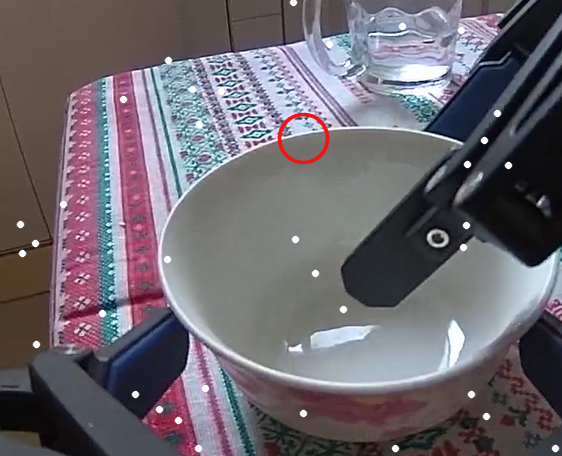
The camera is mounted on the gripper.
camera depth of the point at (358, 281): 14.6 centimetres
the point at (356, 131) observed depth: 19.2 centimetres
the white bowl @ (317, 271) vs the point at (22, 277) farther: the point at (22, 277)
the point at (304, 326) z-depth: 19.2 centimetres
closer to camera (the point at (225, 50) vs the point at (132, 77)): the point at (132, 77)
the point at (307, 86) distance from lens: 34.9 centimetres
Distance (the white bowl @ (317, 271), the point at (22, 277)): 94.7 centimetres
